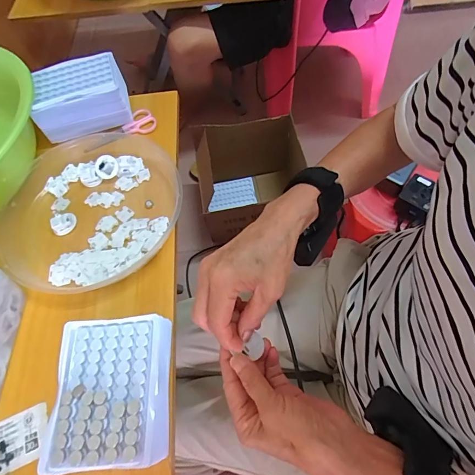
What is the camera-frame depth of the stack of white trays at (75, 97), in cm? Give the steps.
Edges: (31, 111), (126, 86)
Physical span across the view ≈ 15.5 cm
Apparent span = √((126 − 31)² + (111 − 86)²) = 98 px
Focal length ≈ 360 px
Depth = focal length × physical span ÷ apparent span = 360 × 15.5 ÷ 98 = 56.9 cm
